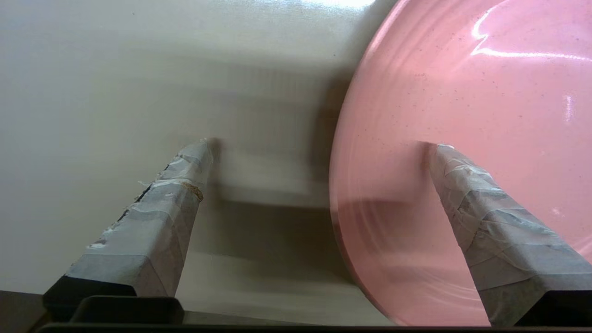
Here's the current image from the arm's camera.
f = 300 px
For this image, determine the depth of the dish near (485,92).
a) 0.085 m
b) 0.127 m
c) 0.189 m
Answer:
b) 0.127 m
distance camera the bare desk near (116,70)
a) 0.054 m
b) 0.116 m
Answer:
b) 0.116 m
What is the distance between the camera and the point at (430,286)?
a) 0.158 m
b) 0.077 m
Answer:
a) 0.158 m
I want to know how far the point at (556,21) is from the camera.
a) 0.066 m
b) 0.114 m
Answer:
b) 0.114 m
Can you tell how far the point at (102,267) is from the camera?
a) 0.155 m
b) 0.032 m
c) 0.015 m
d) 0.071 m
Answer:
d) 0.071 m
So how far away from us is the point at (340,174) in this picture?
a) 0.349 m
b) 0.214 m
c) 0.131 m
d) 0.080 m
Answer:
c) 0.131 m
